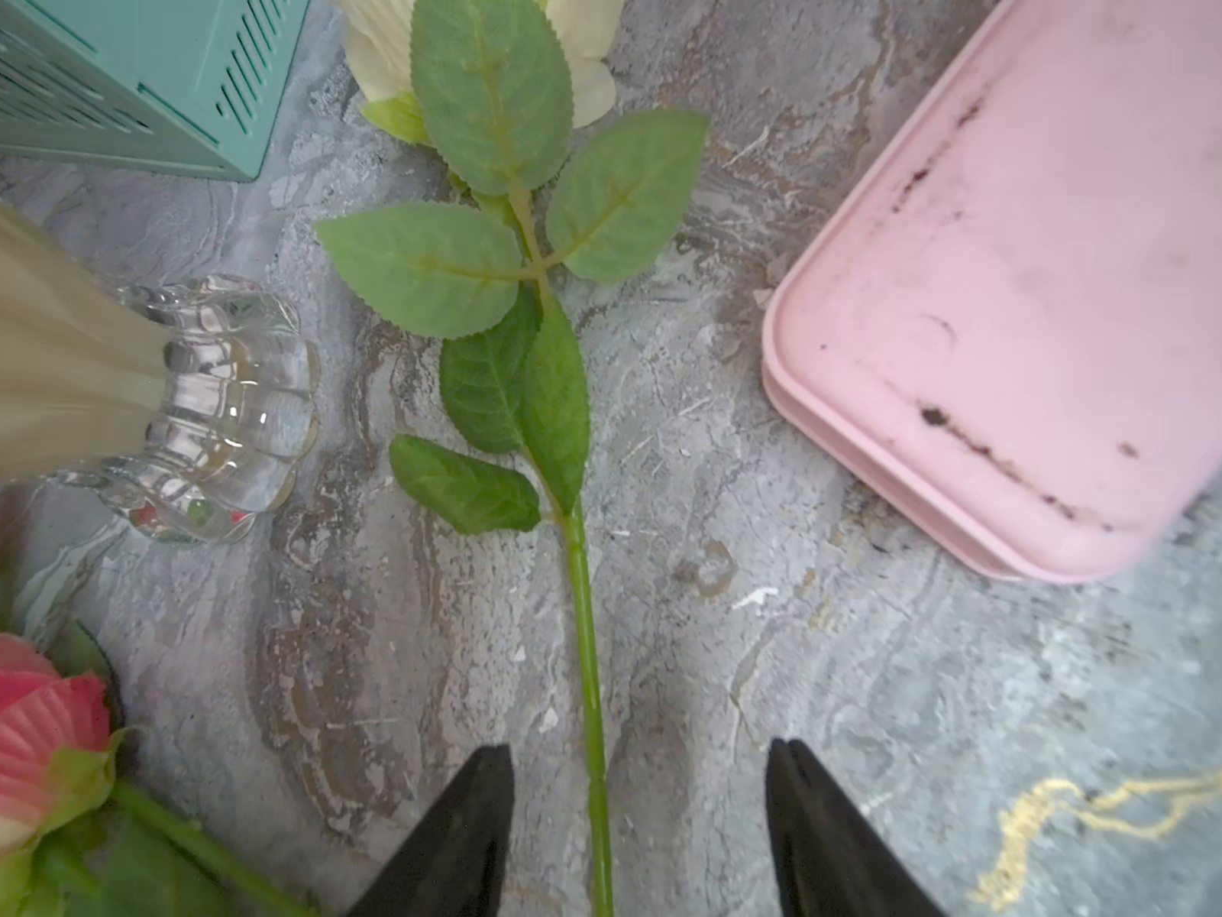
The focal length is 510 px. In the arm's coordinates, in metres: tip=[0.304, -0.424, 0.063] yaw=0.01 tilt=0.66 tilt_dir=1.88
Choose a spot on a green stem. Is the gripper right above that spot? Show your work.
Green stem: at (129, 797)
Going straight down, the gripper lands at: (679, 694)
Error right in the picture ≈ -0.176 m
Error up in the picture ≈ -0.035 m
Picture right, in the arm's axes = (cos(yaw), sin(yaw)) = (cos(0.01), sin(0.01)) = (1.000, 0.010)
Picture up, in the arm's axes = (-sin(yaw), cos(yaw)) = (-0.010, 1.000)
Move = error right * picture right + error up * picture up = -0.176 * (1.000, 0.010) + (-0.035) * (-0.010, 1.000) = (-0.176, -0.037) m
New position = tip + move = (0.304, -0.424) + (-0.176, -0.037) = (0.128, -0.461) m
Length of the move = sqrt((-0.176)^2 + (-0.037)^2) = 0.180 m
Lined up (within 0.02 m)? 0.180 >= 0.02, so no
